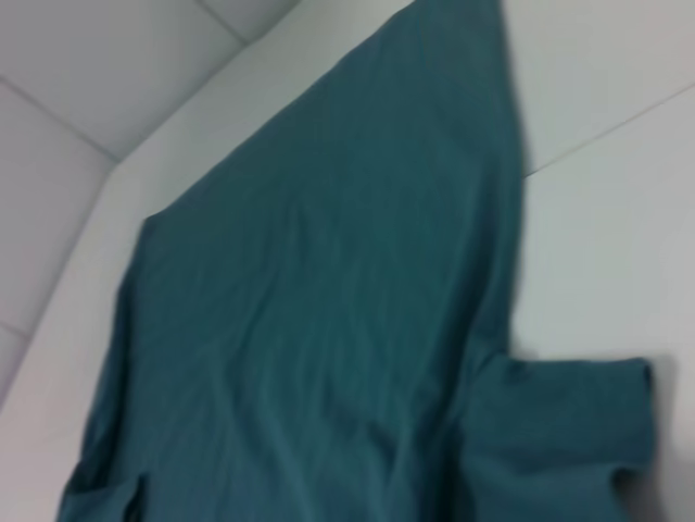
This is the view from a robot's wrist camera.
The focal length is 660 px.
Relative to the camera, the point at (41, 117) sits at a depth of 114 centimeters.
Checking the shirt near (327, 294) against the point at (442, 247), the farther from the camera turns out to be the shirt near (327, 294).
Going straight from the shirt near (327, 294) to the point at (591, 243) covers 20 centimeters.
